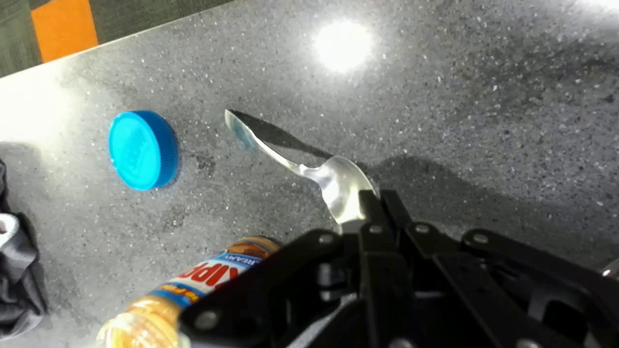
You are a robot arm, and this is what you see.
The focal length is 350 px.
Q: Depth reading at pixel (x=96, y=99)?
Options: 0.372 metres | 0.815 metres
A: 0.372 metres
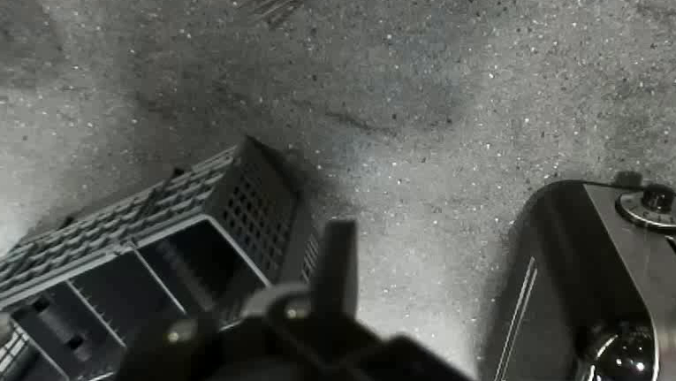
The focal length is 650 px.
Q: Depth reading at the toaster at (x=606, y=285)?
Options: 0.352 metres | 0.108 metres | 0.195 metres | 0.060 metres
A: 0.352 metres
